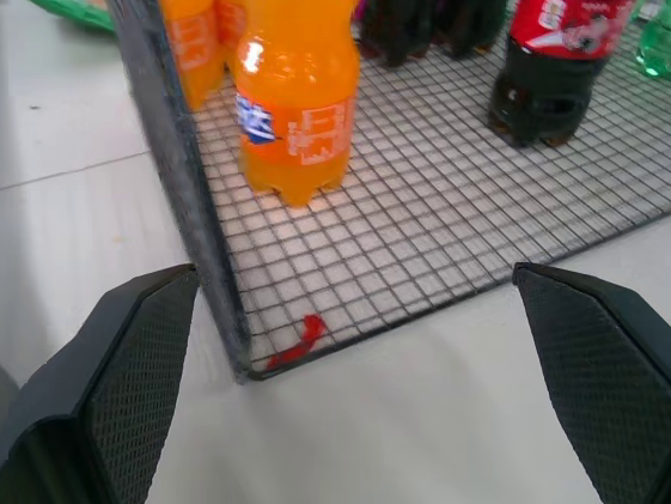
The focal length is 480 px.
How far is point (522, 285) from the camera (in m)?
0.099
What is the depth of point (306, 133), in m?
0.228
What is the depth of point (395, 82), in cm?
37.3
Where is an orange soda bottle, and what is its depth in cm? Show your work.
Position in the image: (297, 76)
Edges: (233, 74), (357, 77)
Size in the image = √((357 - 233)² + (77 - 74)²) = 124 px
Actual size ≈ 5.9 cm
Depth = focal length · actual size / size in the image = 480 · 5.9 / 124 = 22.8 cm
